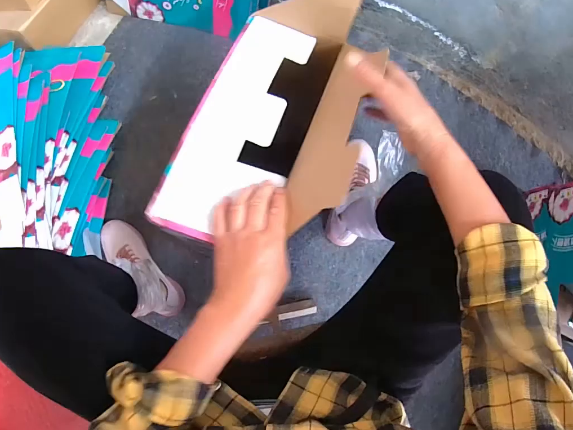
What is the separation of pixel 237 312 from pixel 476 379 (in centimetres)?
22.8

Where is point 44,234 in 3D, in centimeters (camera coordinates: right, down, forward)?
(-47.0, 2.4, 55.4)

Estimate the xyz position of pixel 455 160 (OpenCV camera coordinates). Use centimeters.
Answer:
(15.5, -5.4, 28.8)

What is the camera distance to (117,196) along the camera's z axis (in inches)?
28.81

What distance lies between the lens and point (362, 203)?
604mm

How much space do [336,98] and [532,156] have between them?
2.842 ft

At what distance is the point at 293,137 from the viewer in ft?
1.356

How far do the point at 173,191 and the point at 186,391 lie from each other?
0.217 metres

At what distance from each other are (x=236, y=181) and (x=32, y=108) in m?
0.538

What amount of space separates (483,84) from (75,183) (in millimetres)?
1075

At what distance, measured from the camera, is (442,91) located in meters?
0.872

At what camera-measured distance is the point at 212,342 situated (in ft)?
0.996

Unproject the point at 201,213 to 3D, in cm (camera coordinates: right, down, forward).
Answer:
(-9.3, -0.2, 37.6)

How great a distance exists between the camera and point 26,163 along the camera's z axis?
0.543 meters

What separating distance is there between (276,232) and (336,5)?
0.317 metres

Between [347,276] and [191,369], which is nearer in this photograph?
[191,369]

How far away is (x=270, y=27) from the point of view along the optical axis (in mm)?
444

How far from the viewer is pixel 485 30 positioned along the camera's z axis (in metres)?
0.643

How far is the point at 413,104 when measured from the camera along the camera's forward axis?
0.303 meters
